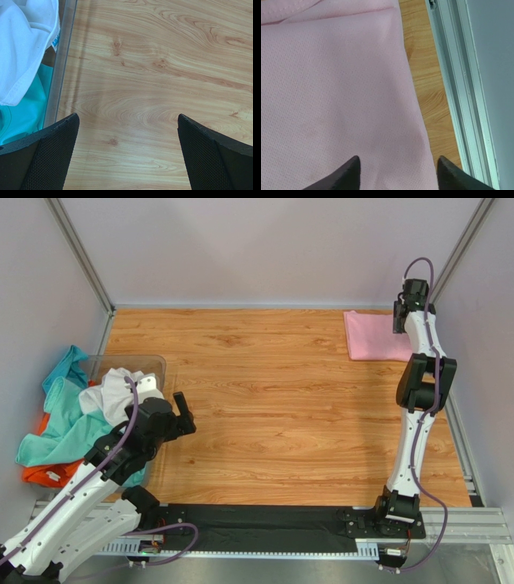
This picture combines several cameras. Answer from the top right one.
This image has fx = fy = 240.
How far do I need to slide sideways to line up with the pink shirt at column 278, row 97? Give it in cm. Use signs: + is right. -7.8
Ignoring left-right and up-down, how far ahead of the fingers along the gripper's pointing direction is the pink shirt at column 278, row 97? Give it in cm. 3.1
